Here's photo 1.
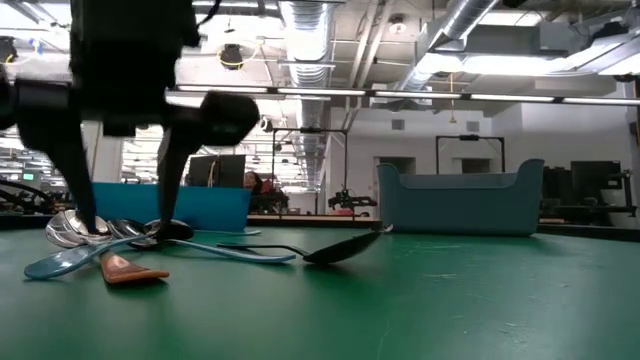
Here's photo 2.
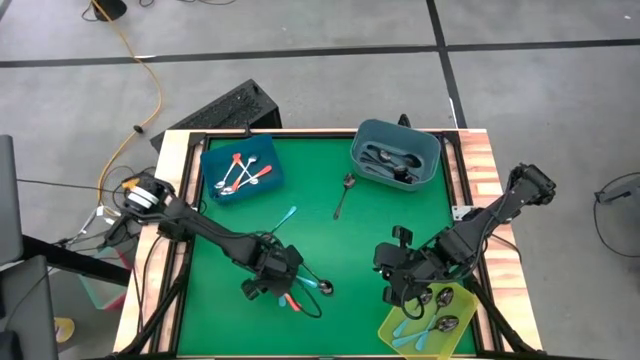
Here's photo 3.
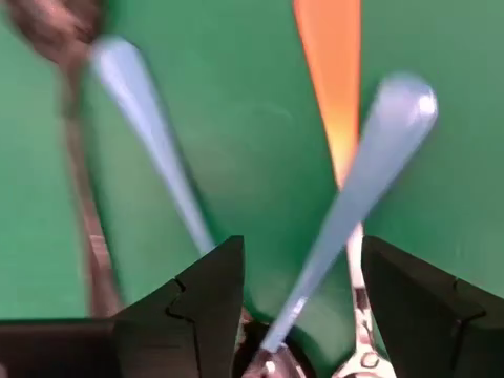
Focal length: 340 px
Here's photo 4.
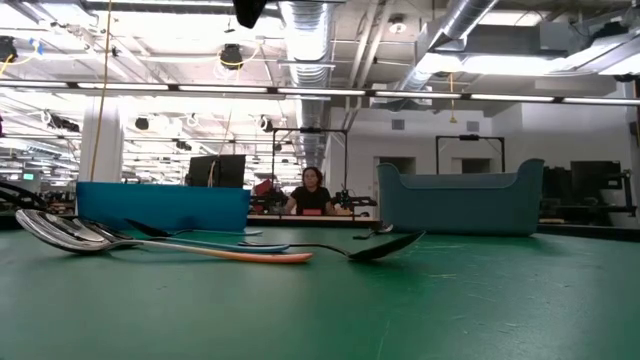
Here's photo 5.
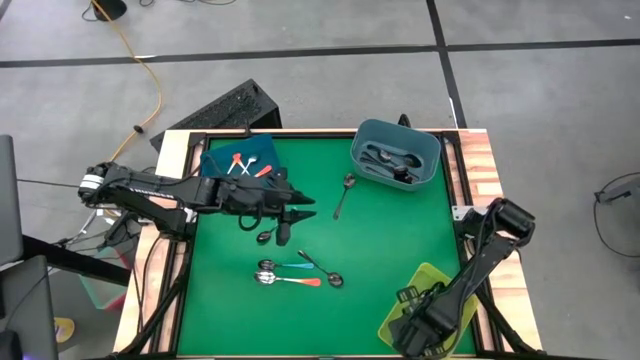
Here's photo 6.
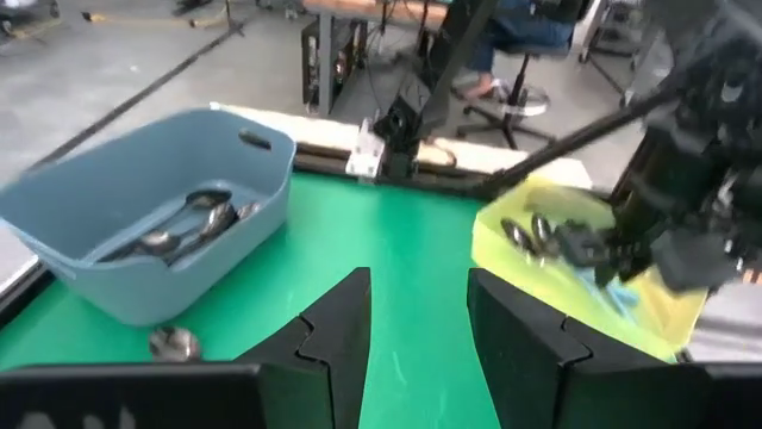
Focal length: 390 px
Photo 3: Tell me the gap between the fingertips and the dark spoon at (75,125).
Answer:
10.3 centimetres
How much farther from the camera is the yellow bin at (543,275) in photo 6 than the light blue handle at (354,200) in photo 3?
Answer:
32.2 centimetres
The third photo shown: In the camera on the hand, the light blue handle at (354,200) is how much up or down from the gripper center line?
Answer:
1.1 centimetres up
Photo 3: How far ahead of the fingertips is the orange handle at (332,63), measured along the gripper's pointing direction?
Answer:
3.2 centimetres
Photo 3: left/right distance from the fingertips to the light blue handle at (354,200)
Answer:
1.9 centimetres to the right
